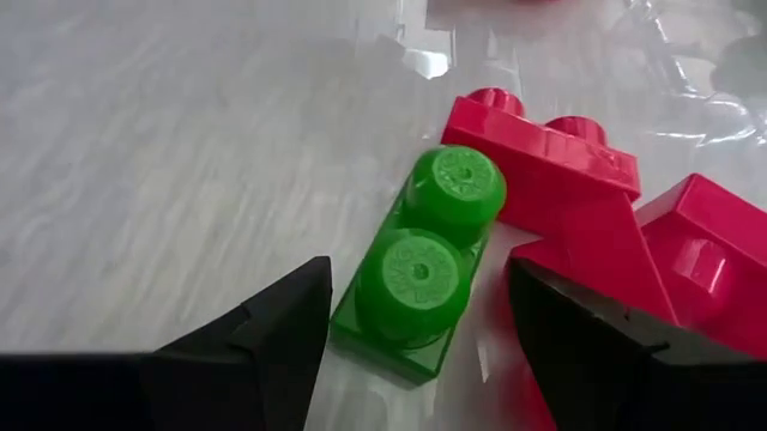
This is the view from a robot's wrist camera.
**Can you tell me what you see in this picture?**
A green toy block with two round studs sits between the dark gripper fingers, with several red blocks to its right on a pale surface.

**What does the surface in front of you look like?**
Pale grey, with faint streaks

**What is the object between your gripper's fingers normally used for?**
It is a toy building block, used for snapping together with others to build things.

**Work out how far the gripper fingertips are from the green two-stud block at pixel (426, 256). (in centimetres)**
1cm.

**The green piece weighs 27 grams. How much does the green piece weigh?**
The green piece weighs 27 grams.

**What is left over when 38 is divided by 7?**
The remainder is 3.

